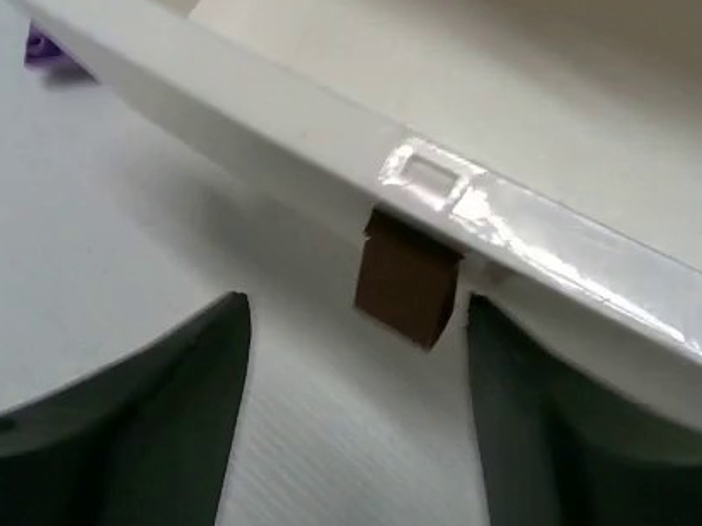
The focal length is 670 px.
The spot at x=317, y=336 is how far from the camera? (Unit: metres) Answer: approx. 0.264 m
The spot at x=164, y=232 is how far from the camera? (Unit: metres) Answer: approx. 0.289 m
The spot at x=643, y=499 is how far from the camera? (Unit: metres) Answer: approx. 0.051 m
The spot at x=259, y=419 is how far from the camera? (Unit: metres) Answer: approx. 0.260 m
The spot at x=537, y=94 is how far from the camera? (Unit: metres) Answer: approx. 0.189 m
